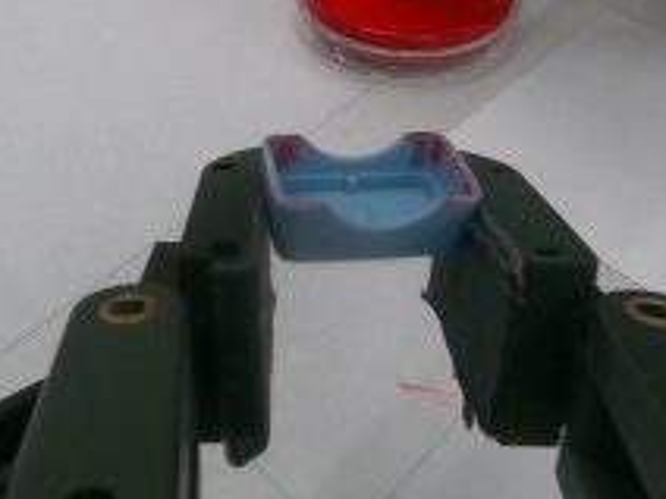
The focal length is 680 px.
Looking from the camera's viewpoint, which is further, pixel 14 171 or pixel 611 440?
pixel 14 171

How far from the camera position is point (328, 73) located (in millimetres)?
235

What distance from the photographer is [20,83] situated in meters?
0.229

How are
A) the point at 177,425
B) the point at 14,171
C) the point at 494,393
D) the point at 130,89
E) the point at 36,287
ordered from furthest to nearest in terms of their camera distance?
the point at 130,89
the point at 14,171
the point at 36,287
the point at 494,393
the point at 177,425

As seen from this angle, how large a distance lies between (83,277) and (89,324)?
4.55 inches

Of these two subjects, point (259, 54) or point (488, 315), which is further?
point (259, 54)

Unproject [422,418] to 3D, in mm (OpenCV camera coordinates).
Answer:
(21, 39, 157)

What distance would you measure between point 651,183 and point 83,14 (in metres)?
0.206

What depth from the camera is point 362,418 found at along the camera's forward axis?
0.157 metres

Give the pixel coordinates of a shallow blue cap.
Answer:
(365, 196)

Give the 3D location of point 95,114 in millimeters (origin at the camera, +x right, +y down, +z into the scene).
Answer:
(-77, -44, 220)

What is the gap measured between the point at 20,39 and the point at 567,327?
23.2 cm

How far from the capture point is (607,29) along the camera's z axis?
0.253 metres

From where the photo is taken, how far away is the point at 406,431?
0.508 feet

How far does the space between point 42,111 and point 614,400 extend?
0.670 feet

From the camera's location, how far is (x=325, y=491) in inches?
5.73

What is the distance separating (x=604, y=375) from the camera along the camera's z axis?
72mm

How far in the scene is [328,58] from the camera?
240 millimetres
